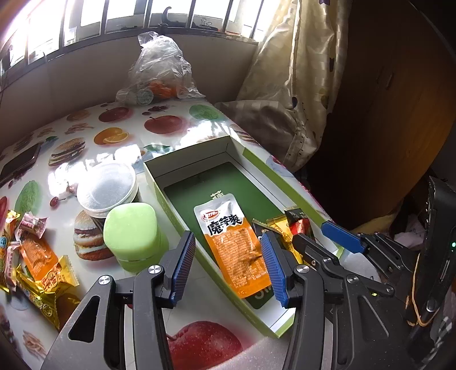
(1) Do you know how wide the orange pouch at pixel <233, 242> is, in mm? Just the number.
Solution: 50
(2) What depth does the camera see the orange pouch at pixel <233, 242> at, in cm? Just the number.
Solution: 18.3
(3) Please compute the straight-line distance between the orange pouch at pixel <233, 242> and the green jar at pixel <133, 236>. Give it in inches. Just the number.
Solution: 4.1
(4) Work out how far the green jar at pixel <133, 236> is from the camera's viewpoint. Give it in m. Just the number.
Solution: 0.116
